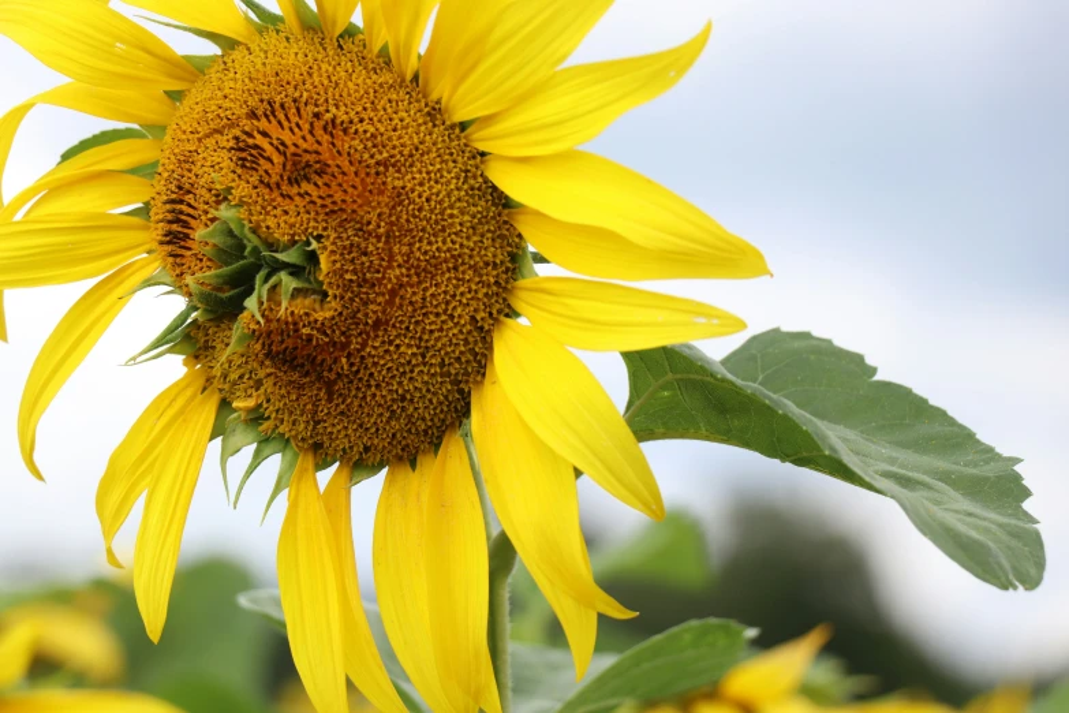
Q: The flower disc florets: how wide (millimetres)? Return JSON.
A: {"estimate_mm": 123}
Q: Width of the green sepal near 200,33 please. In millimetres, please. Return JSON.
A: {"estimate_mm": 11}
Q: I want to know how far the flower disc florets near 361,230 is from the yellow petal near 539,515. In millimetres, please. Return JSON.
A: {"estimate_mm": 94}
